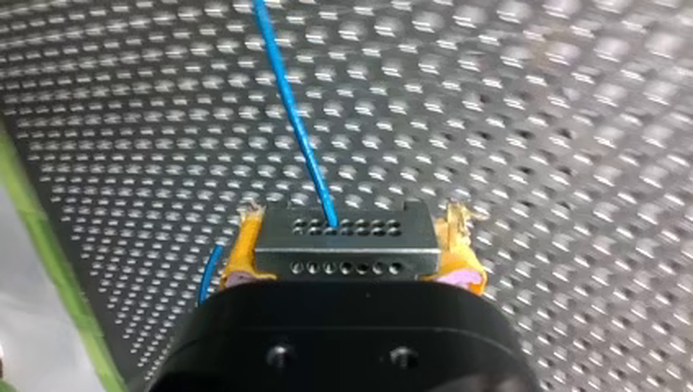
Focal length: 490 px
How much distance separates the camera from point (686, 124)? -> That's 21.9cm.
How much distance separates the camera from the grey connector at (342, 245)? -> That's 11.5cm.
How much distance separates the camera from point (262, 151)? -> That's 32.2cm.
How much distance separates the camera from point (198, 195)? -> That's 36.4cm.
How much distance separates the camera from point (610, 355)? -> That's 29.5cm.
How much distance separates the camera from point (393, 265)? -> That's 11.5cm.
